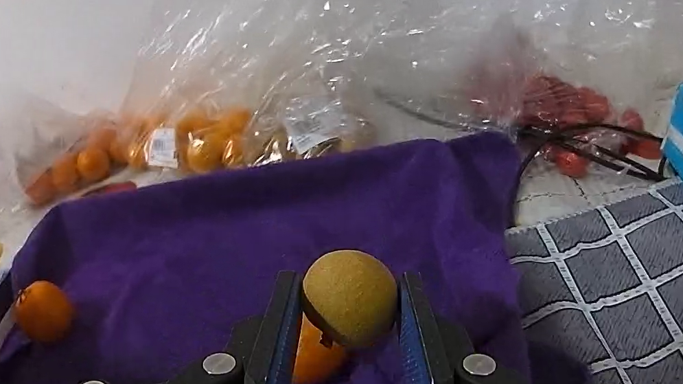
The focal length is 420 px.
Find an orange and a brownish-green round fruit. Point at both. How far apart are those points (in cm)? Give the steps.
Orange: pixel (43, 310), depth ≈ 20.4 cm
Brownish-green round fruit: pixel (350, 308), depth ≈ 10.8 cm
Difference in the image plane ≈ 19.8 cm
Depth difference = 20.4 - 10.8 = 9.6 cm
Distance = √(difference in the image plane² + depth difference²) = √(19.8² + 9.6²) = 22.0 cm
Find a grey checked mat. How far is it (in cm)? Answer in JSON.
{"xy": [651, 314], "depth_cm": 16.2}
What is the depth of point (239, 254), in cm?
26.6
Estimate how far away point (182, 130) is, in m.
0.376
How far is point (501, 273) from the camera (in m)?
0.158
